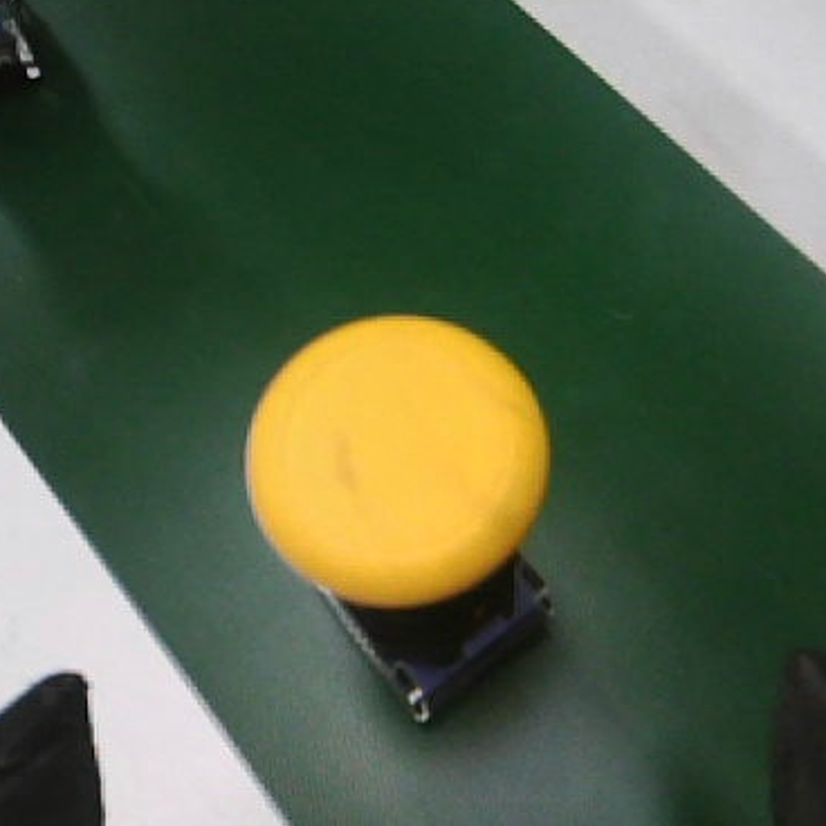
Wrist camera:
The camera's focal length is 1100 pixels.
* **true width of the round yellow button located at (398, 447):** 3.9 cm
* **distance from camera to the round yellow button located at (398, 447):** 14.1 cm
